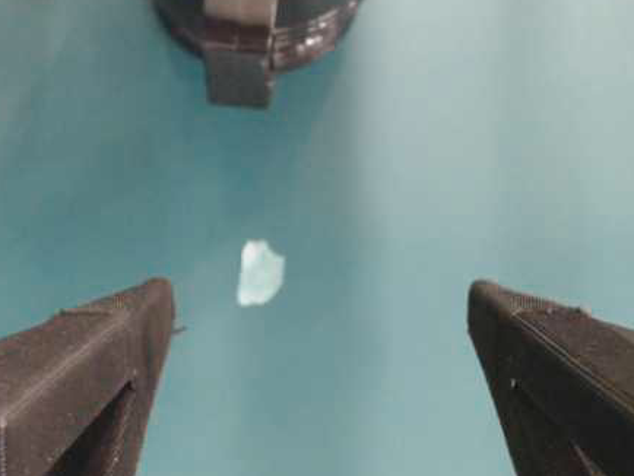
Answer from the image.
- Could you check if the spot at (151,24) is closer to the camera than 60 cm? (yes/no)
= Yes.
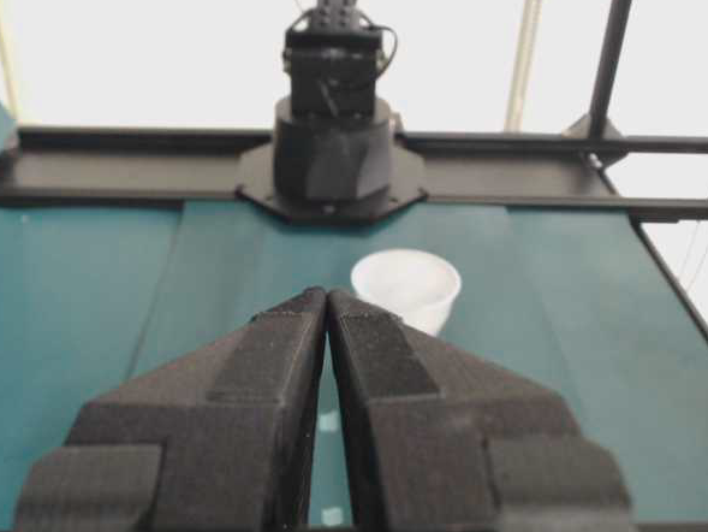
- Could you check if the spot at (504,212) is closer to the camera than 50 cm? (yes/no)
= No.
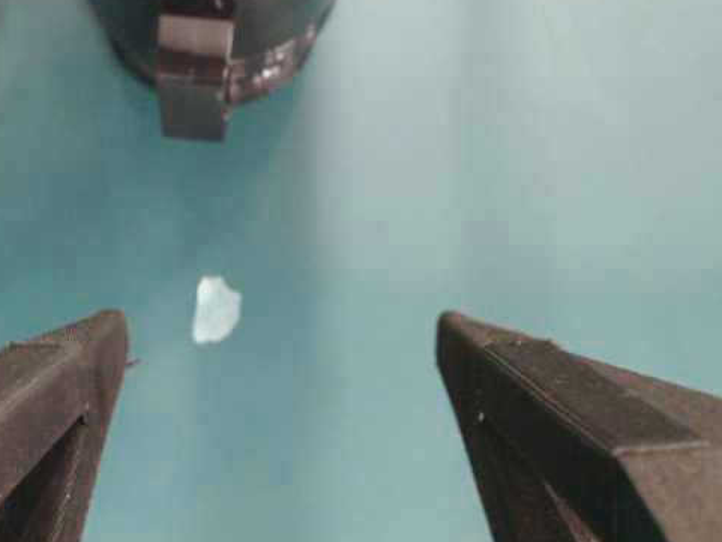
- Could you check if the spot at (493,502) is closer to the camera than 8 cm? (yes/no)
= No.
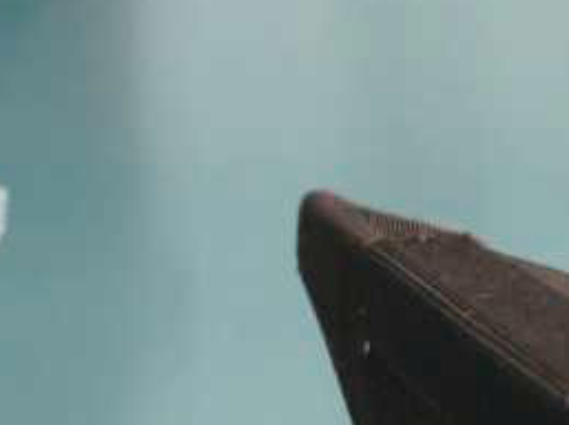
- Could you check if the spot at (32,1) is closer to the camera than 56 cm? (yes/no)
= Yes.
